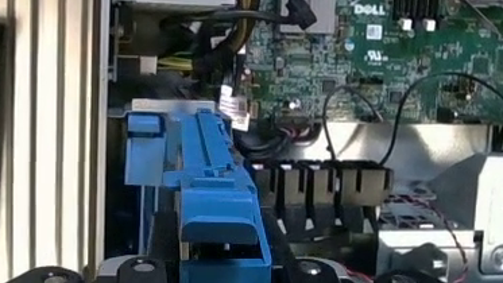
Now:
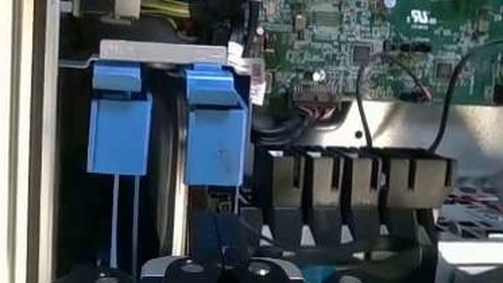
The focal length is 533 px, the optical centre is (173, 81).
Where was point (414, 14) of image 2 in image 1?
[370, 53]
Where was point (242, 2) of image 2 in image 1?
[230, 57]
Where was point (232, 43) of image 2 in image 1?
[224, 86]
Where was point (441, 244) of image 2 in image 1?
[382, 233]
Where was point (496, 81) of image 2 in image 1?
[439, 104]
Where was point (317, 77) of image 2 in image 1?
[293, 105]
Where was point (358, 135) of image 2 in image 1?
[328, 149]
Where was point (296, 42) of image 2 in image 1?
[276, 78]
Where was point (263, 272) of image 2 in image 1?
on the gripper
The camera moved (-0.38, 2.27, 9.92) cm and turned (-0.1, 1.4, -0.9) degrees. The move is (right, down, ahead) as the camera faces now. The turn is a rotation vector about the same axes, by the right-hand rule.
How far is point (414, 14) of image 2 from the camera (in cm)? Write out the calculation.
In image 1: (370, 53)
Lens distortion: small
Without the rotation = (370, 53) rotated by (0.1, -1.4, 0.9) degrees = (356, 55)
Parallax in x = 356 - 414 = -58 px
Pixels from centre = 356 - 173 = 183 px
Depth = (focal length · move right - pixels from centre · move ahead) / parallax = (533 · (-0.38) - 183 · 9.92) / (-58) = (-202.54 - 1815.36) / (-58) = -2017.9 / (-58) = 34.8 cm
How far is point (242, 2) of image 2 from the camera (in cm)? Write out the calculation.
In image 1: (230, 57)
Lens distortion: small
Without the rotation = (230, 57) rotated by (0.1, -1.4, 0.9) degrees = (217, 57)
Parallax in y = 57 - 2 = 55 px
Pixels from centre = 57 - 81 = -24 px
Depth = (focal length · move down - pixels from centre · move ahead) / parallax = (533 · 2.27 - (-24) · 9.92) / 55 = (1209.91 - (-238.08)) / 55 = 1447.99 / 55 = 26.3 cm
